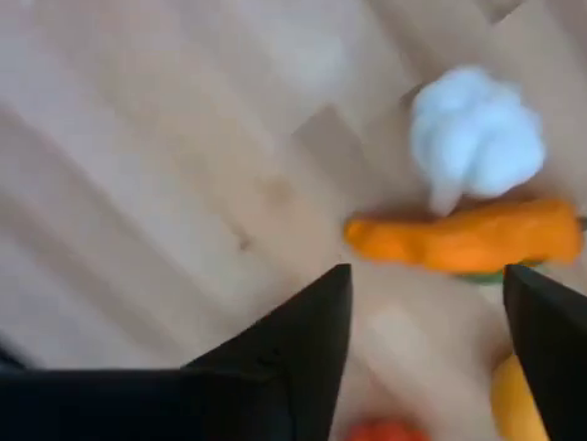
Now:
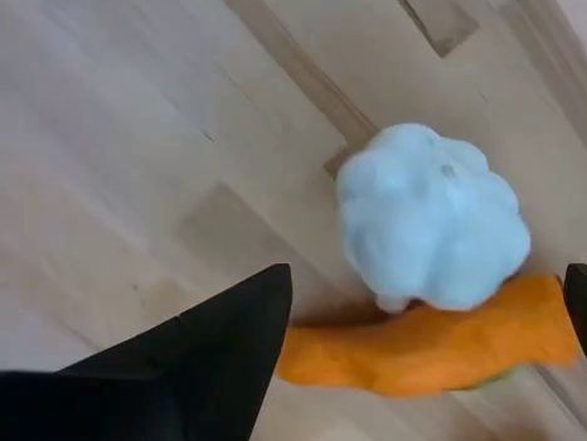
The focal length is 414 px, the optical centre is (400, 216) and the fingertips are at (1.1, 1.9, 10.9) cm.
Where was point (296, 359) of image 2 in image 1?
[371, 234]
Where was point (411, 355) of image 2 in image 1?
[453, 238]
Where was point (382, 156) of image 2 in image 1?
[447, 87]
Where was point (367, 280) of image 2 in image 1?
[424, 176]
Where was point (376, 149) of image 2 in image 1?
[444, 81]
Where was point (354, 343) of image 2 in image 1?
[412, 226]
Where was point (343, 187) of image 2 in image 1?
[417, 106]
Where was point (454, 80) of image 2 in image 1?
[502, 40]
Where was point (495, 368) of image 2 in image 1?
[514, 258]
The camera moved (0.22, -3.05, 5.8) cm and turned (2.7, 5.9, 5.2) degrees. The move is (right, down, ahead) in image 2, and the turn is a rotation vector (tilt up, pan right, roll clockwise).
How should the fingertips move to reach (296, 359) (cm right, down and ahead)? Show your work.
Match in image 1: (371, 234)
Lens distortion: small
With the camera's turn undone = (371, 234) rotated by (-2.7, -5.9, -5.2) degrees = (330, 258)
Shift in y = 258 - 359 = -101 px
Pixels from centre = 258 - 216 = 42 px
Depth = (focal length × move down - pixels from centre × move ahead) / shift = (414 × (-3.05) - 42 × 5.8) / (-101) = (-1262.7 - 243.6) / (-101) = -1506.3 / (-101) = 14.9 cm
Right of the camera = (x - centre x) × depth / focal length = (296 - 400) × 14.9 / 414 = -3.7 cm
Down from the camera = (y - centre y) × depth / focal length = (359 - 216) × 14.9 / 414 = 5.1 cm
From the fingertips = (right, down, depth) - fingertips = (-3.7, 5.1, 14.9) - (1.1, 1.9, 10.9) = (-4.8, 3.2, 4.0) cm
Between the fingers? no
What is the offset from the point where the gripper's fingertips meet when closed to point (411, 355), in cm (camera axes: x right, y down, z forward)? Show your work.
Match in image 1: (453, 238)
Lens distortion: small
With the camera's turn undone = (453, 238) rotated by (-2.7, -5.9, -5.2) degrees = (413, 254)
Shift in y = 254 - 355 = -101 px
Pixels from centre = 254 - 216 = 38 px
Depth = (focal length × move down - pixels from centre × move ahead) / shift = (414 × (-3.05) - 38 × 5.8) / (-101) = (-1262.7 - 220.4) / (-101) = -1483.1 / (-101) = 14.7 cm
Right of the camera = (x - centre x) × depth / focal length = (411 - 400) × 14.7 / 414 = 0.4 cm
Down from the camera = (y - centre y) × depth / focal length = (355 - 216) × 14.7 / 414 = 4.9 cm
From the fingertips = (right, down, depth) - fingertips = (0.4, 4.9, 14.7) - (1.1, 1.9, 10.9) = (-0.7, 3.0, 3.8) cm
Between the fingers? no
